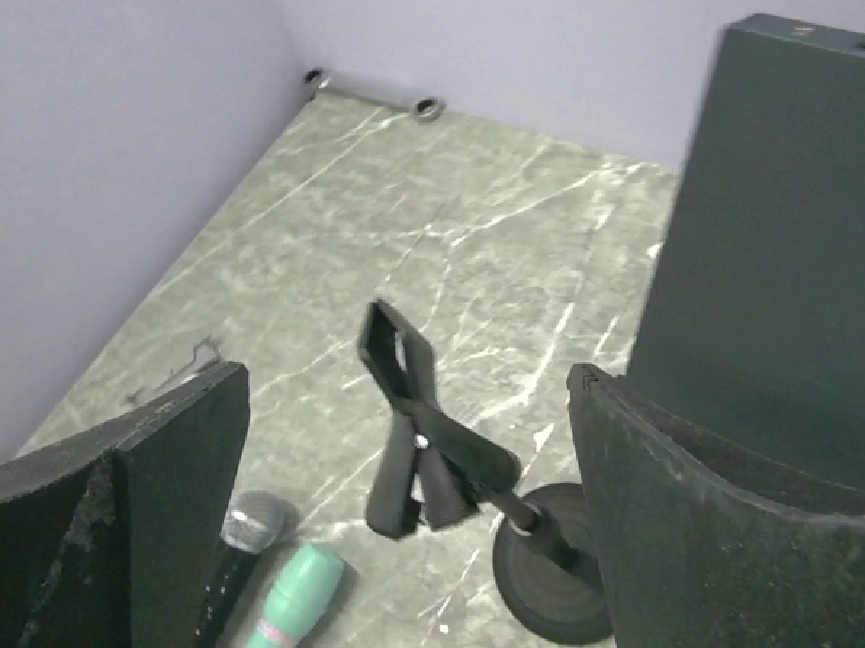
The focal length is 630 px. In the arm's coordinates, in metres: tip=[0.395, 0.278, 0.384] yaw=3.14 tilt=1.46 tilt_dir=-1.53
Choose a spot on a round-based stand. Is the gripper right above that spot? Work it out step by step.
Round-based stand: at (556, 605)
Where the gripper would land: (476, 458)
Offset right in the image ~ -0.027 m, ignoring height (the point only appears right of the landing spot because of the viewpoint)
Offset up in the image ~ -0.007 m
Image right, in the arm's axes = (cos(yaw), sin(yaw)) = (cos(3.14), sin(3.14)) = (-1.000, 0.002)
Image up, in the arm's axes = (-sin(yaw), cos(yaw)) = (-0.002, -1.000)
Move = offset right * image right + offset up * image up = -0.027 * (-1.000, 0.002) + (-0.007) * (-0.002, -1.000) = (0.027, 0.007) m
Target = tip + move = (0.395, 0.278) + (0.027, 0.007) = (0.422, 0.285) m
Distance to move = sqrt(0.027**2 + 0.007**2) = 0.028 m
Lined up (within 0.02 m)? 0.028 >= 0.02, so no
